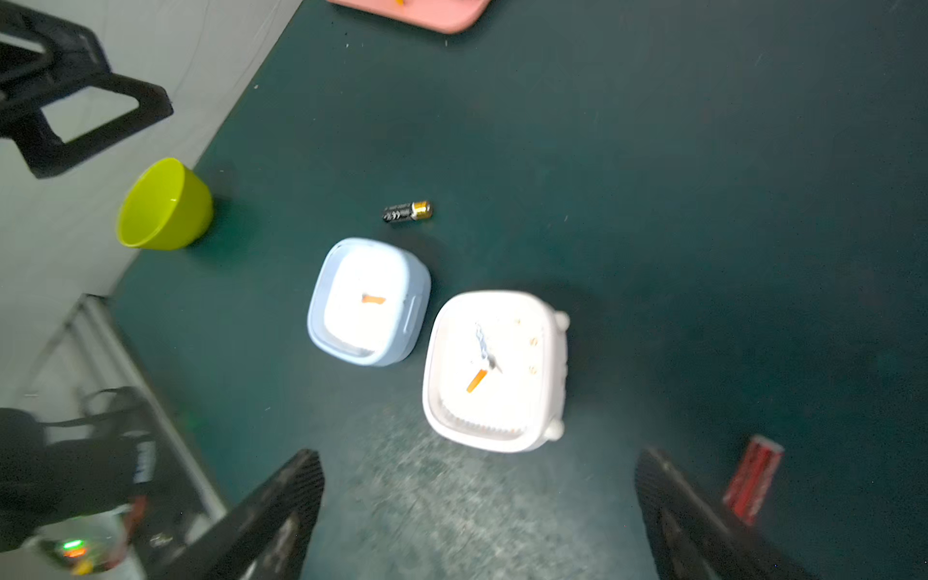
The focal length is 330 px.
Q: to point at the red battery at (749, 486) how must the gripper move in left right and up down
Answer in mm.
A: Right 155 millimeters; down 87 millimeters
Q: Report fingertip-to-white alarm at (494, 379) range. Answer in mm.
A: 117 millimeters
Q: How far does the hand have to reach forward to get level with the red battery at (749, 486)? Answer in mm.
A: 54 millimeters
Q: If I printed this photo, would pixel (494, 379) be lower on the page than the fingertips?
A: No
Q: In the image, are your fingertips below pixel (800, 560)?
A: No
